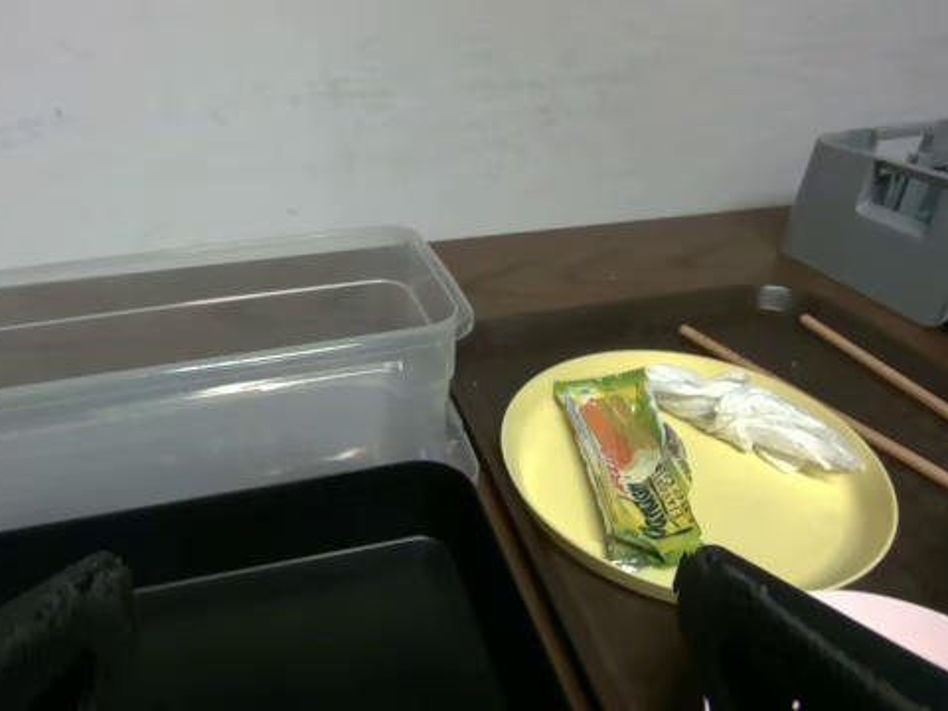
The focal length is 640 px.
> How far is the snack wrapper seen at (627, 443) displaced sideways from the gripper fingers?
To be in line with the snack wrapper seen at (627, 443), the fingertips should slide 4.8 inches right.
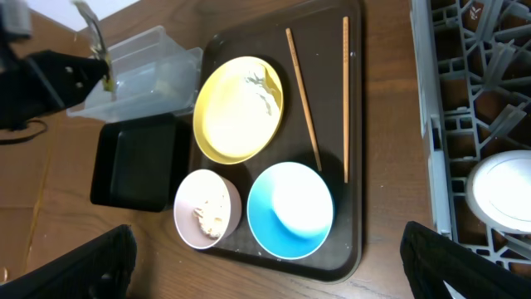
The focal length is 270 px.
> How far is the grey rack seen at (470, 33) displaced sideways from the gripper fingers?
To be in line with the grey rack seen at (470, 33), the fingertips should slide 8.9 inches right.
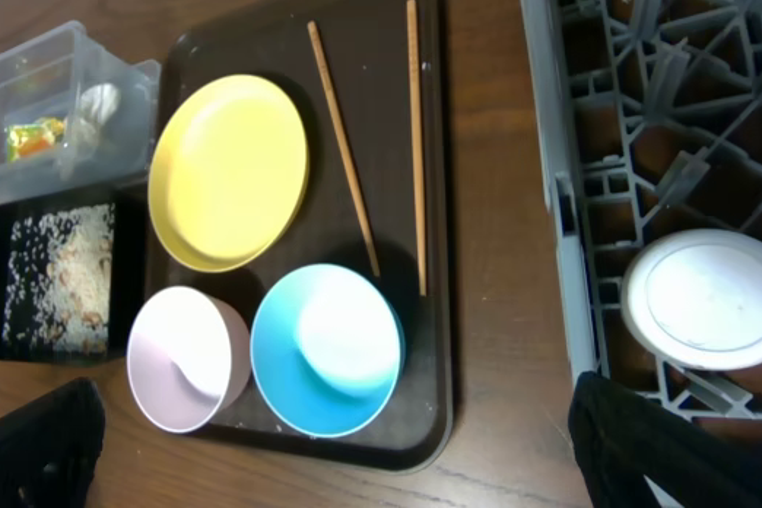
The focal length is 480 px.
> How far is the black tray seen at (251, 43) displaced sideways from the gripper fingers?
To be in line with the black tray seen at (251, 43), the fingertips should slide 3.0 inches left.
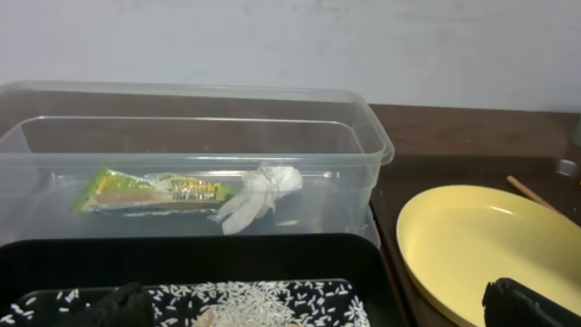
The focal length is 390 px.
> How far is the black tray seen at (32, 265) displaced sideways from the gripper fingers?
To be in line with the black tray seen at (32, 265), the fingertips should slide 7.6 inches left.
